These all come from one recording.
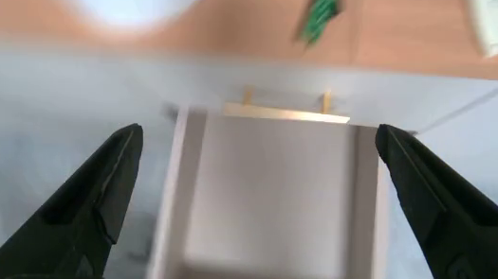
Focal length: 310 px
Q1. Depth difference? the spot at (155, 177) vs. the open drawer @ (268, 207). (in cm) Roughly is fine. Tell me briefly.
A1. 37 cm farther.

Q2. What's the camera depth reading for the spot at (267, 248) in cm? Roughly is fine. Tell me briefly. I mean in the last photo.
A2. Around 62 cm.

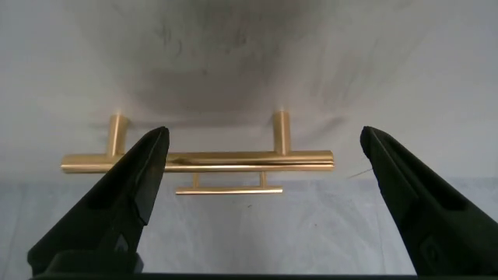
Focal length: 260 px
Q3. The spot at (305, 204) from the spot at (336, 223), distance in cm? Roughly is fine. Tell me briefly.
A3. Straight line: 7 cm.

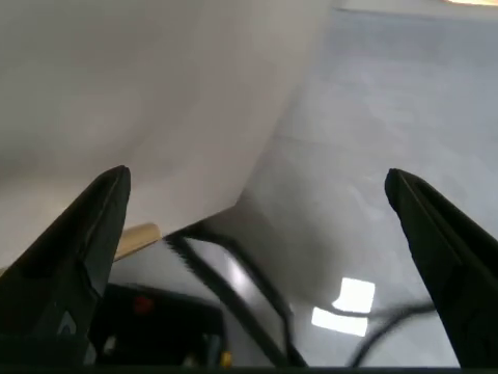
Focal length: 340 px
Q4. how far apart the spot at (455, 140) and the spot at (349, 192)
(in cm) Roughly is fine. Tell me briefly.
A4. Roughly 22 cm in a straight line.

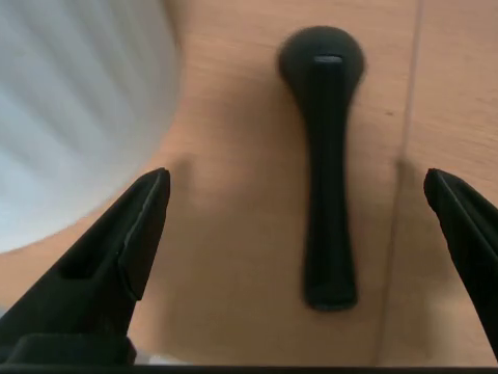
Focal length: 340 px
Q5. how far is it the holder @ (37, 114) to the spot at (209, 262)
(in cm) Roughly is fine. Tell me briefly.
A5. approx 8 cm

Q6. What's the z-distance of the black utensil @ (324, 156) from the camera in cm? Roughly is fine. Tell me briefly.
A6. Maybe 15 cm.

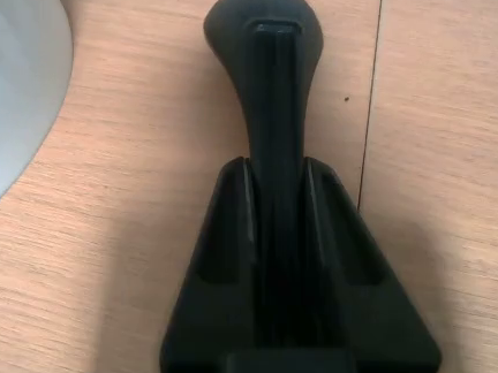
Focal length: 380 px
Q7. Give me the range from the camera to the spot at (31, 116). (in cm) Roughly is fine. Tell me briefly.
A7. Its depth is about 15 cm.

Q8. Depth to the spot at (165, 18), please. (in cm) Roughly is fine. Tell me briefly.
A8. About 17 cm.

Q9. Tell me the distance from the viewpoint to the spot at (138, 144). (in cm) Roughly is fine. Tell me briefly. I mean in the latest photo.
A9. That's 15 cm.

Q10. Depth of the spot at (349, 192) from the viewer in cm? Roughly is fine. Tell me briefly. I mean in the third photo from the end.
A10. The spot at (349, 192) sits about 69 cm away.

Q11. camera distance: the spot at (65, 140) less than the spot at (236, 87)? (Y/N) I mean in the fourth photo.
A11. Y

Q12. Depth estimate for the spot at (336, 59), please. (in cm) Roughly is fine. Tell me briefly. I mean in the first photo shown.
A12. Estimated at 24 cm.

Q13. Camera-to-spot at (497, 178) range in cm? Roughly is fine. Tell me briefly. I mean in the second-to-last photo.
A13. It's roughly 14 cm from the lens.

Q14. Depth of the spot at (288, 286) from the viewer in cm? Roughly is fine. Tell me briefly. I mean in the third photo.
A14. Approximately 72 cm.

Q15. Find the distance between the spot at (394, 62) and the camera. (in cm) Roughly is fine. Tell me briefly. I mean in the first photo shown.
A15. Somewhere near 24 cm.

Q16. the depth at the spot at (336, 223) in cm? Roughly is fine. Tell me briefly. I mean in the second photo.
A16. Looks like 51 cm.

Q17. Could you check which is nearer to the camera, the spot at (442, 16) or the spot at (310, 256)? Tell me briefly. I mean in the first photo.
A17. Pretty sure it's the spot at (442, 16).

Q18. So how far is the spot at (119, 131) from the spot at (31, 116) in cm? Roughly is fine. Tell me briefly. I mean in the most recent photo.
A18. My estimate is 3 cm.

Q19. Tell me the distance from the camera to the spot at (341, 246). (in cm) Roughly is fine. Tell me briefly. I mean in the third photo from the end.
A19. It's about 70 cm away.

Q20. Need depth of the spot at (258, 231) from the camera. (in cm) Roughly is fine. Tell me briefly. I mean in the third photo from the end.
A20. I'd say 73 cm.

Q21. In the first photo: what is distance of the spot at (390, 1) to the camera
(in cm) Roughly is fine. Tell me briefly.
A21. 25 cm, roughly.

